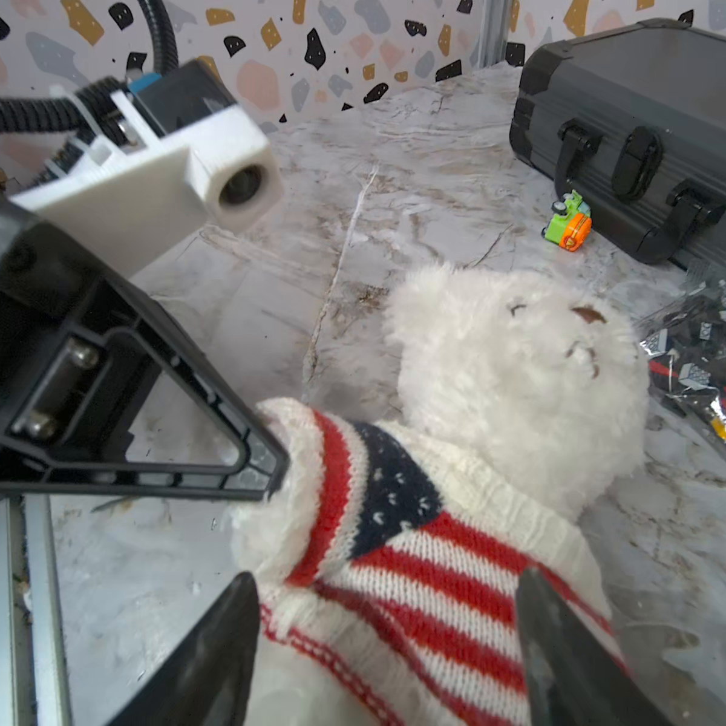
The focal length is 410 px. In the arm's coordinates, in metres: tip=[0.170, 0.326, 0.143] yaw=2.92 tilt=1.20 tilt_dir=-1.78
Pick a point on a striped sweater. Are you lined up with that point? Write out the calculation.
Striped sweater: at (387, 583)
Spot straight below the gripper: (388, 623)
Error right in the picture ≈ 0.000 m
Error up in the picture ≈ 0.010 m
Picture right, in the arm's axes = (cos(yaw), sin(yaw)) = (cos(2.92), sin(2.92)) = (-0.976, 0.220)
Picture up, in the arm's axes = (-sin(yaw), cos(yaw)) = (-0.220, -0.976)
Move = error right × picture right + error up × picture up = 0.000 × (-0.976, 0.220) + 0.010 × (-0.220, -0.976) = (-0.002, -0.010) m
Target = tip + move = (0.170, 0.326) + (-0.002, -0.010) = (0.168, 0.316) m
Length of the move = √((-0.002)² + (-0.010)²) = 0.010 m
Lined up (within 0.02 m)? 0.010 < 0.02, so yes
